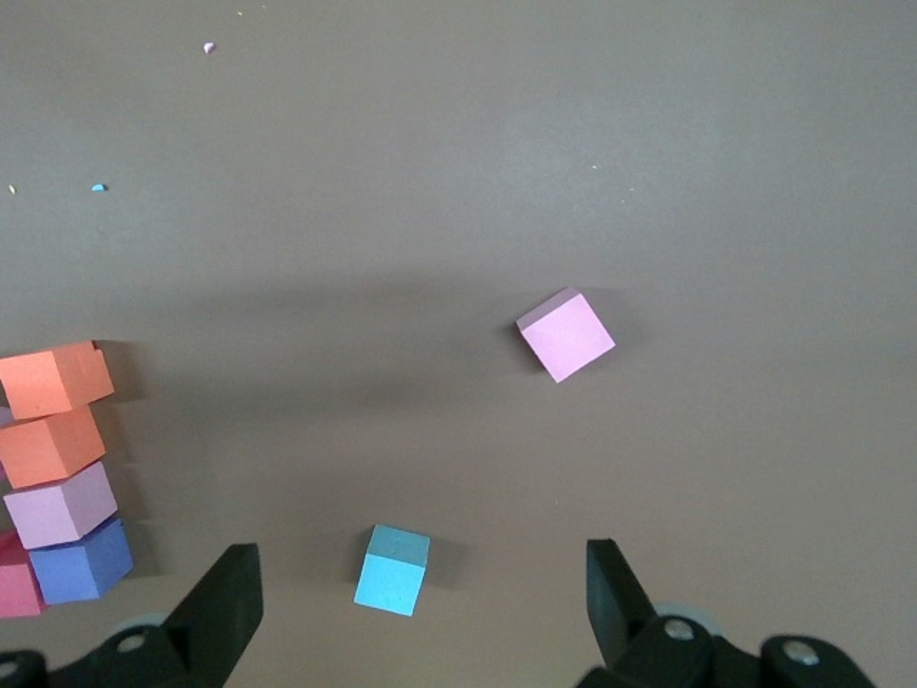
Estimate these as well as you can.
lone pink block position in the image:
(566, 334)
